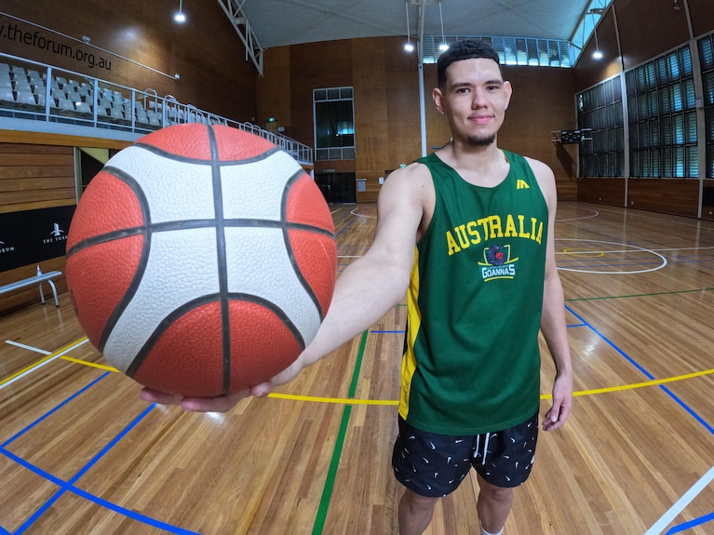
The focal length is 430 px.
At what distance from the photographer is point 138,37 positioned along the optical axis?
378 inches

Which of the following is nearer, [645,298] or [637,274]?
[645,298]

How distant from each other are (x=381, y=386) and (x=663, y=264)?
209 inches

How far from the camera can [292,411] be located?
2607 millimetres

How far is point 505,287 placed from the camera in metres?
1.18

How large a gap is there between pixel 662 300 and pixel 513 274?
174 inches

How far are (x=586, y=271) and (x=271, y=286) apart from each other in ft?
20.3

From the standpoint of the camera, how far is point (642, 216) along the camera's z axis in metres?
11.8

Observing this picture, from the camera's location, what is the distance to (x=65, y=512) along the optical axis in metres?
1.79

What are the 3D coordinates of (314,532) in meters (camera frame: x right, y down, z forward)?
(-0.17, 1.05, 1.69)

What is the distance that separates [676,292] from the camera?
4831 millimetres

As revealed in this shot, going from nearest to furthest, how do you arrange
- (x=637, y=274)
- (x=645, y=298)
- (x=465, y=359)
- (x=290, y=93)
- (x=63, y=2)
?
1. (x=465, y=359)
2. (x=645, y=298)
3. (x=637, y=274)
4. (x=63, y=2)
5. (x=290, y=93)

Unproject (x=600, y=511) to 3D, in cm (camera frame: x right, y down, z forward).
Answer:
(101, 101, 180)

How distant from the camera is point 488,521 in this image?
4.78ft

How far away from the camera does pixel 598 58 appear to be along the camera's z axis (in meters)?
14.7

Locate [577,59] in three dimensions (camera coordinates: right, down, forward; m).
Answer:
(8.48, -8.03, 16.67)

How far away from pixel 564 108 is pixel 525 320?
1863 cm

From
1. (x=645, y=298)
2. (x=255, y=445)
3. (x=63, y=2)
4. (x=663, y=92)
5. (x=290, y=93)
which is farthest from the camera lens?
(x=290, y=93)

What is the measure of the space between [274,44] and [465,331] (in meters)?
18.7

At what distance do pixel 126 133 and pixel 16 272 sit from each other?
288cm

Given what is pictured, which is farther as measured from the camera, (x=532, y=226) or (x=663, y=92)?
(x=663, y=92)

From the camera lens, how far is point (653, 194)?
1255 centimetres

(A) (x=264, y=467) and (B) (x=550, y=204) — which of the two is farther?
(A) (x=264, y=467)
